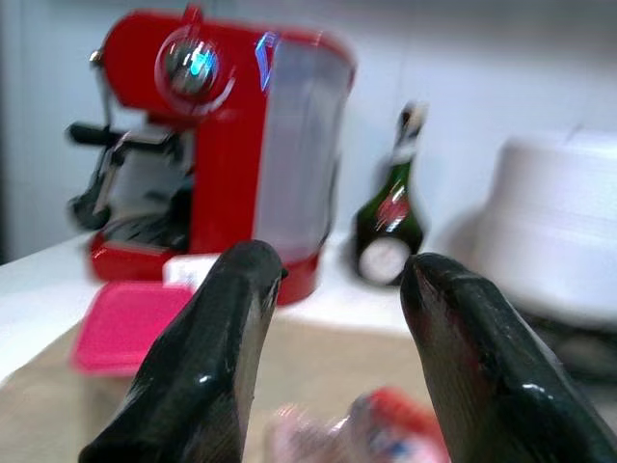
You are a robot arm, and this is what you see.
Query: The spot at pixel (432, 282) and the spot at pixel (226, 92): which is further from the camera?
Result: The spot at pixel (226, 92)
Query: the depth at the spot at pixel (377, 209)?
Result: 49.6 centimeters
Query: Tell me how much more distant the spot at pixel (419, 218) is than the spot at pixel (572, 311).
Result: 13.4 centimeters
Query: Quick one: depth of the spot at pixel (99, 270)?
Result: 39.3 centimeters
Query: What's the 3D distance the spot at pixel (226, 92) to the spot at pixel (572, 311)?
Result: 38.1 centimeters
Query: From the camera, how far is the spot at pixel (218, 167)?
Result: 37.3 centimeters
